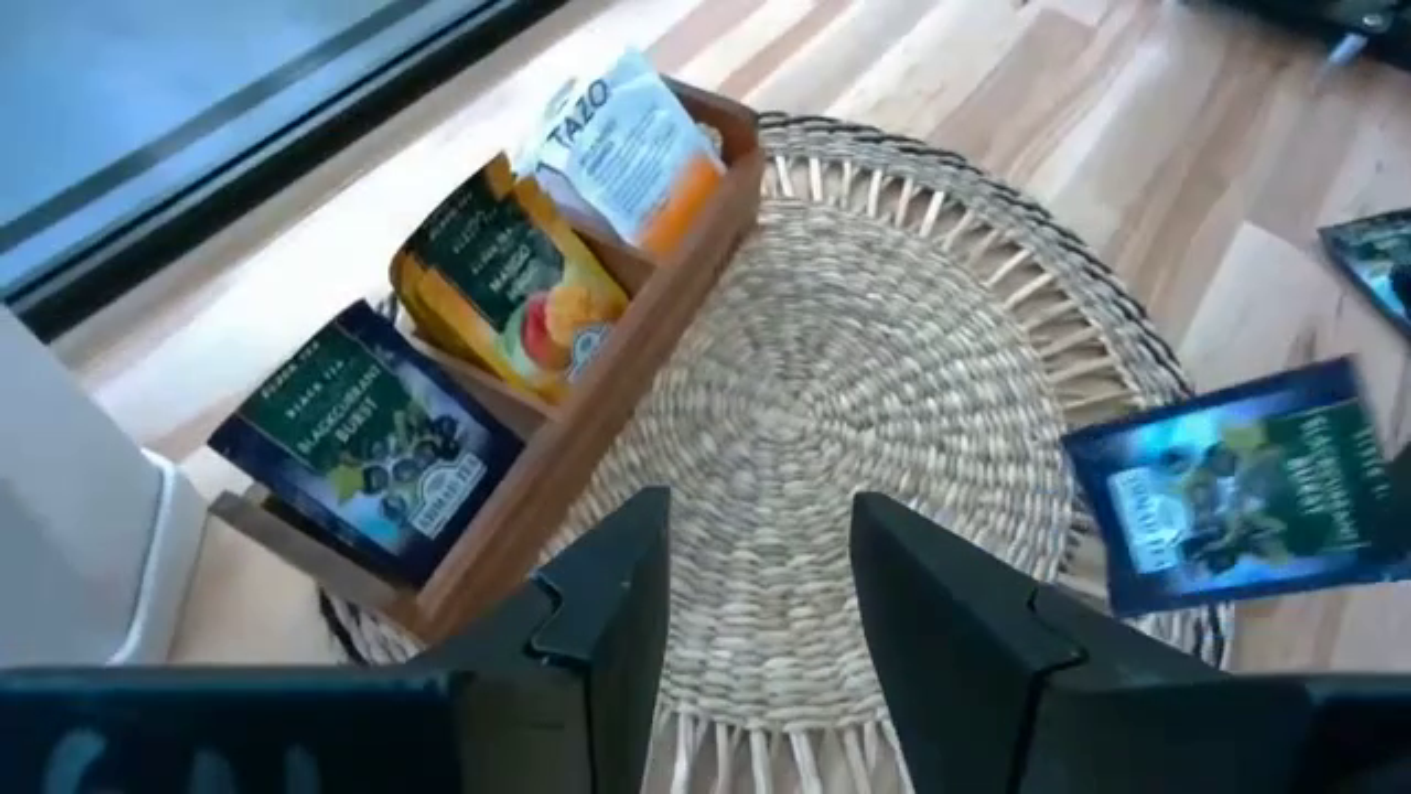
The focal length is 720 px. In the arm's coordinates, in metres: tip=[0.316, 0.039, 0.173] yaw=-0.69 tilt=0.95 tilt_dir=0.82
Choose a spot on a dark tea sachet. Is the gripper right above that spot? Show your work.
Dark tea sachet: at (1231, 481)
Where the gripper would land: (706, 723)
Gap right in the picture ≈ 0.151 m
Gap up in the picture ≈ 0.054 m
Picture right, in the arm's axes = (cos(yaw), sin(yaw)) = (cos(-0.69), sin(-0.69)) = (0.771, -0.637)
Picture up, in the arm's axes = (-sin(yaw), cos(yaw)) = (0.637, 0.771)
Move = gap right · picture right + gap up · picture up = 0.151 · (0.771, -0.637) + 0.054 · (0.637, 0.771) = (0.151, -0.055) m
Target = tip + move = (0.316, 0.039) + (0.151, -0.055) = (0.467, -0.016) m
Length of the move = √(0.151² + (-0.055)²) = 0.161 m
Lined up (within 0.02 m)? 0.161 ≥ 0.02, so no
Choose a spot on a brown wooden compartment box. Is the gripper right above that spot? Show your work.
Brown wooden compartment box: at (565, 431)
Where the gripper would land: (706, 723)
Gap right in the picture ≈ -0.052 m
Gap up in the picture ≈ 0.083 m
Picture right, in the arm's axes = (cos(yaw), sin(yaw)) = (cos(-0.69), sin(-0.69)) = (0.771, -0.637)
Picture up, in the arm's axes = (-sin(yaw), cos(yaw)) = (0.637, 0.771)
Move = gap right · picture right + gap up · picture up = -0.052 · (0.771, -0.637) + 0.083 · (0.637, 0.771) = (0.013, 0.097) m
Target = tip + move = (0.316, 0.039) + (0.013, 0.097) = (0.329, 0.136) m
Length of the move = √(0.013² + 0.097²) = 0.098 m
Lined up (within 0.02 m)? 0.098 ≥ 0.02, so no
